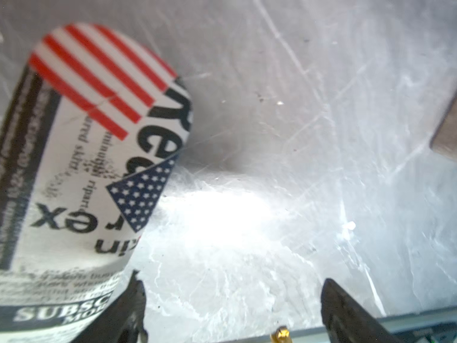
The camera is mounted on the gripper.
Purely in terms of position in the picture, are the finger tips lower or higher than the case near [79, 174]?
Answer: lower
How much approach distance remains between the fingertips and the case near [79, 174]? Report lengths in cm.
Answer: 1.1
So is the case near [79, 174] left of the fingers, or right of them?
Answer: left
